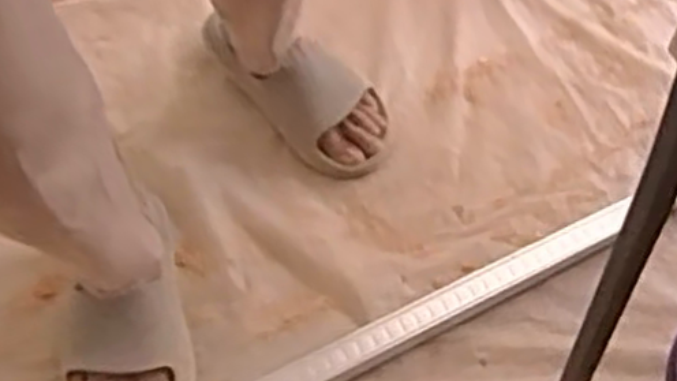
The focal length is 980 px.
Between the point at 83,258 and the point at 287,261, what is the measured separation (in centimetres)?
29.9

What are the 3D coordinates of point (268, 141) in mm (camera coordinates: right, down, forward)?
(-76, -54, 1112)

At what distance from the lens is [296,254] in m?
1.034

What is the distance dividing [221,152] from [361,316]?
0.255 metres

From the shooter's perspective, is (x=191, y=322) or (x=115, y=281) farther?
(x=191, y=322)

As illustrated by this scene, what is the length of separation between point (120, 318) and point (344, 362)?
0.700 ft

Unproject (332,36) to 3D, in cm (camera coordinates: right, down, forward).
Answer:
(-0.5, -18.5, 120.6)

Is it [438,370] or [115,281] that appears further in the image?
[438,370]

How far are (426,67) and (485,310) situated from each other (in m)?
0.347

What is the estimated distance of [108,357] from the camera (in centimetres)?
93.0

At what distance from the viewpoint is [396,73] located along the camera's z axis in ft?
3.905

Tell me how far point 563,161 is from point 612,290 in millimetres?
409

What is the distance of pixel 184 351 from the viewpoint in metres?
0.971

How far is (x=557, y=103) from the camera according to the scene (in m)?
1.127

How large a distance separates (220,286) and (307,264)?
93 millimetres

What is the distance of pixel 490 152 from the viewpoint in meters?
1.099

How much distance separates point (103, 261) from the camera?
30.90 inches

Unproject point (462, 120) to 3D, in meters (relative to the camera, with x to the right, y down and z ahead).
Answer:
(0.143, -0.080, 1.128)

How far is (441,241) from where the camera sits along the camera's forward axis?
40.63 inches

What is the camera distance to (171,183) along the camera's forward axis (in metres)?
1.081
